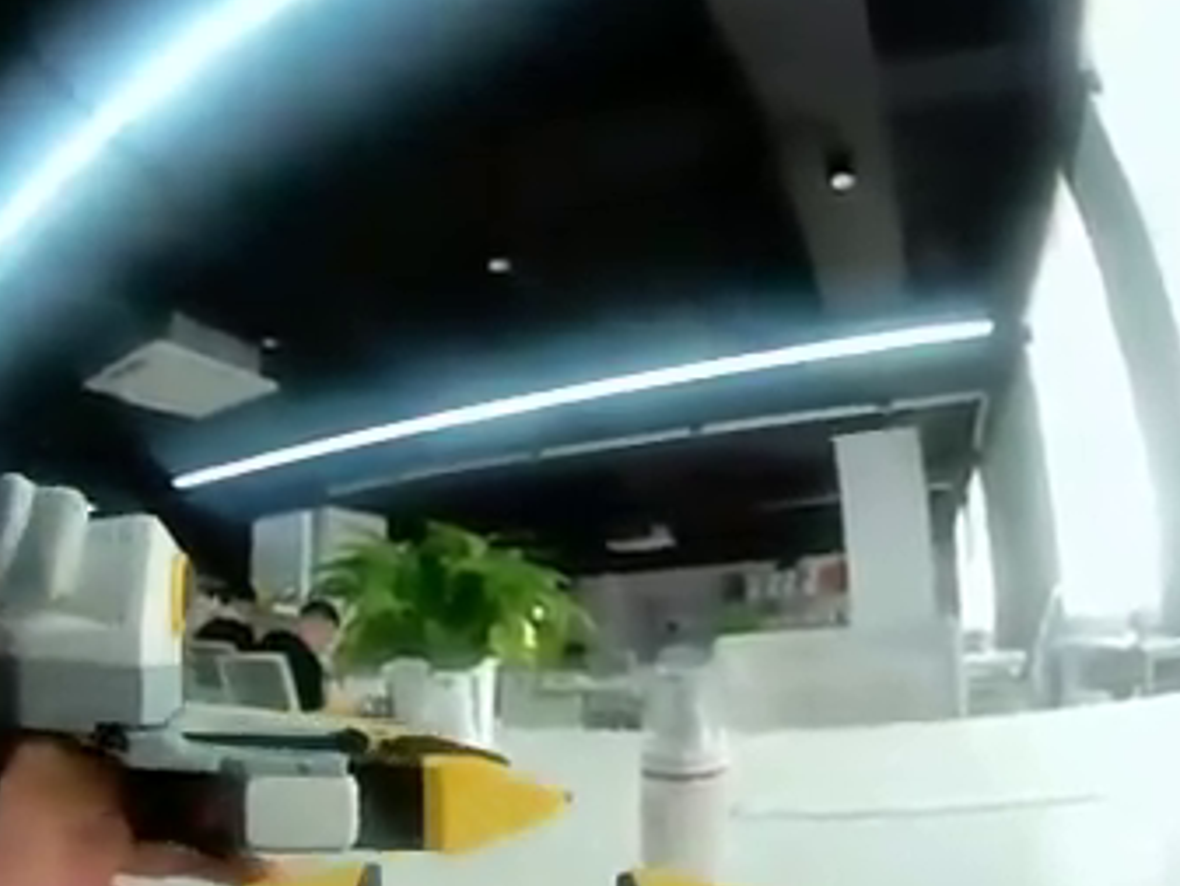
I need to know which is nearer the camera, the plant at x=449, y=600 or the bottle at x=684, y=733. Format: JSON
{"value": "bottle"}

Could a parallel gripper set to 5 inches close around the plant at x=449, y=600? Format: JSON
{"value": false}

Give me the longest visible dimension of the plant at x=449, y=600. In inches, please. Format: JSON
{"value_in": 13.1}

